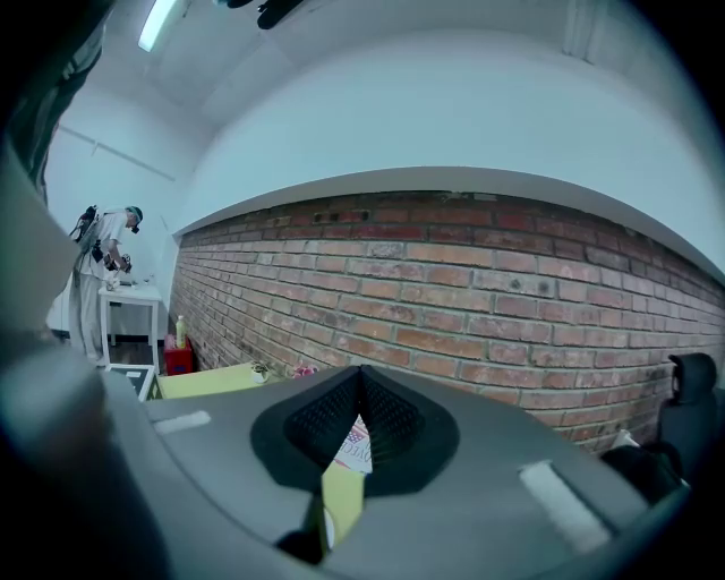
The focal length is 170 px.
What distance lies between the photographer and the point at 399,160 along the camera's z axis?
14.08 inches

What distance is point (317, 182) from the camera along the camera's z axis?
46.1 cm

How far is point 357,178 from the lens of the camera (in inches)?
16.64

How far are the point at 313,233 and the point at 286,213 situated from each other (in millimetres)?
214

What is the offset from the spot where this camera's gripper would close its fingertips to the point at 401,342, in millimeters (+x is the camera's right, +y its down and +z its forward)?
(108, 97, 329)

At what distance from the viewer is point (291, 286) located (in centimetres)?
60.3

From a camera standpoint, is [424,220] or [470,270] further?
[424,220]

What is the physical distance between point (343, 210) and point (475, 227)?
1.366 feet

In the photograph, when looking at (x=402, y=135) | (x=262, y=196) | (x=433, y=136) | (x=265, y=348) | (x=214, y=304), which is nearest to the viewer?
(x=433, y=136)

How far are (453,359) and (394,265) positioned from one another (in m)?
0.29

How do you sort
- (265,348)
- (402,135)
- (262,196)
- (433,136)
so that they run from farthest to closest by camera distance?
(265,348) → (262,196) → (402,135) → (433,136)

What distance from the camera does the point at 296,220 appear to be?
2.120ft

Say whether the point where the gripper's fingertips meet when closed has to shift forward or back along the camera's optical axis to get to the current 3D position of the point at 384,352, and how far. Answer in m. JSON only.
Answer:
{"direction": "forward", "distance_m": 0.341}

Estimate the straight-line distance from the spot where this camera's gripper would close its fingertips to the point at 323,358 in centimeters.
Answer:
45.9

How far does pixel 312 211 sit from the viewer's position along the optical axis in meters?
0.62

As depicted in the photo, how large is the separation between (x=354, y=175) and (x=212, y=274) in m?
1.09

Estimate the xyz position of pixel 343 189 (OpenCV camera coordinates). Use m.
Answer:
(-0.061, -0.299, 0.491)

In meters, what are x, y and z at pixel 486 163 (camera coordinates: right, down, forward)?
(0.270, -0.268, 0.280)

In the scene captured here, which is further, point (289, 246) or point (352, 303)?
point (289, 246)

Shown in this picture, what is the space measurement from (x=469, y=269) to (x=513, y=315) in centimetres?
16.3

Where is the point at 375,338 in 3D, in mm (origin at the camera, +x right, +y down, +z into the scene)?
(34, 145, 463)

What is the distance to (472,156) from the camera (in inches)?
11.53

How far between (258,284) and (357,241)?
0.48 m

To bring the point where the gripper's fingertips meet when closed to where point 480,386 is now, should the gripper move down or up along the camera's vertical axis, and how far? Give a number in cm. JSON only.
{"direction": "down", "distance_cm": 20.0}

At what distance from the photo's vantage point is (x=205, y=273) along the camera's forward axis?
3.121 feet

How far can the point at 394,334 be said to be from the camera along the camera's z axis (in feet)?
1.46
